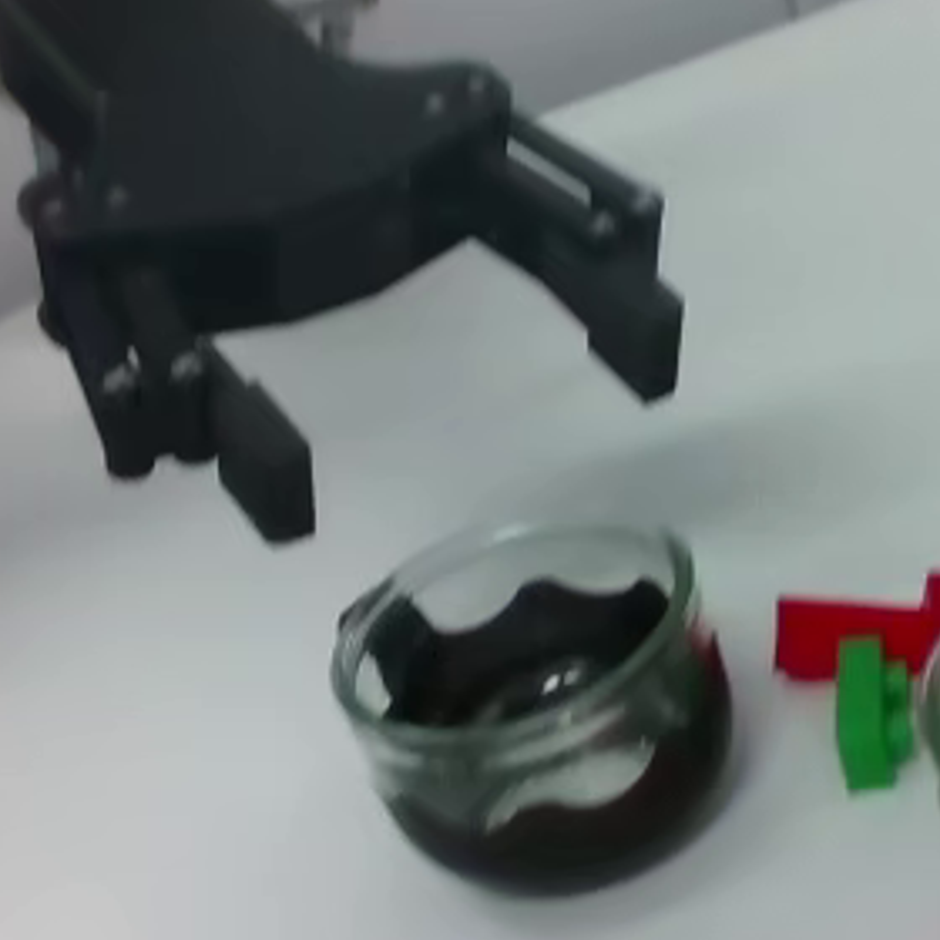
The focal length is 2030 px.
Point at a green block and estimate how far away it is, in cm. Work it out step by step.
Pixel: (874, 730)
Opposite edges: (876, 639), (876, 787)
Apparent span = 787 - 639 = 148 px
Actual span ≈ 3.0 cm
Depth = focal length × actual span / apparent span = 2030 × 3.0 / 148 = 41.1 cm
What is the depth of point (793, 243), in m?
0.612
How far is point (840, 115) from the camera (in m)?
0.678
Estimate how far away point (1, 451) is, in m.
0.653
